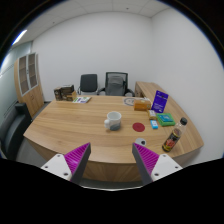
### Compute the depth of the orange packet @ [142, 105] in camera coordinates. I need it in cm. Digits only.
73.0

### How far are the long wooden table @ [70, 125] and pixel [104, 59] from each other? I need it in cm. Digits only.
166.5

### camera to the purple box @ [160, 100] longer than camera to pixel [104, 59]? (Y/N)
N.

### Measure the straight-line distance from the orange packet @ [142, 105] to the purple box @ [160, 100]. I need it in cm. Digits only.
17.4

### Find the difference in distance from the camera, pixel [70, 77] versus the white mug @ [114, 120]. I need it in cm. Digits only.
138.5

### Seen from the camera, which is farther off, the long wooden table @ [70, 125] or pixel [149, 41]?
pixel [149, 41]

